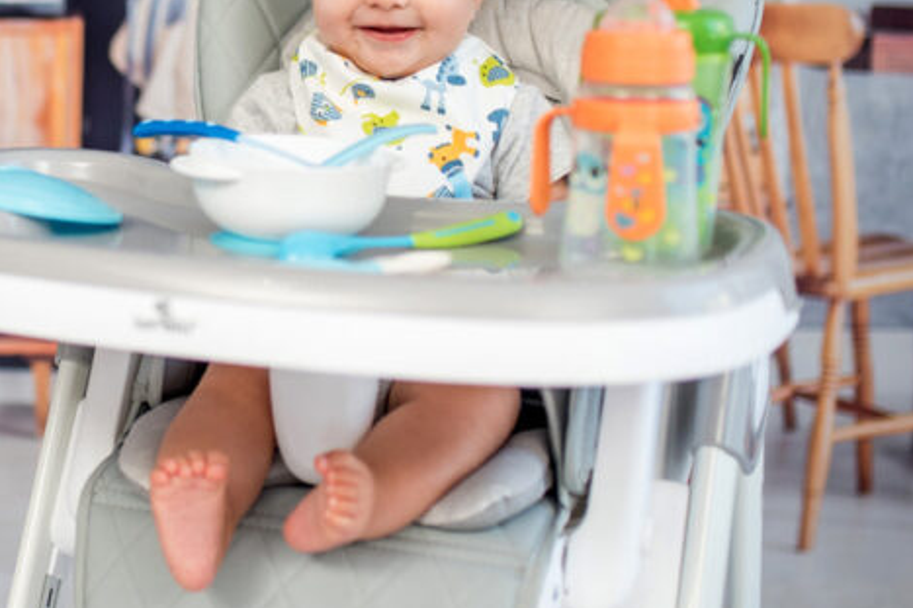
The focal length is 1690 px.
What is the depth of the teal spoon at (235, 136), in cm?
123.1
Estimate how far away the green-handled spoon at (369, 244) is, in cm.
115.4
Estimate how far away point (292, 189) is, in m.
1.145
